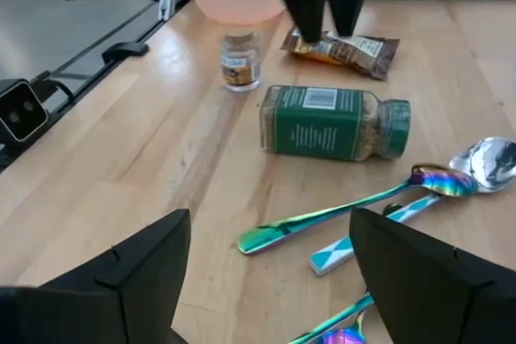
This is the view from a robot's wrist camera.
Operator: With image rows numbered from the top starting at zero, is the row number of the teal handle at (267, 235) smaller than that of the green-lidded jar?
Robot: No
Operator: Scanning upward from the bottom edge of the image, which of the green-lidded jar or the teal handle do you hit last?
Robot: The green-lidded jar
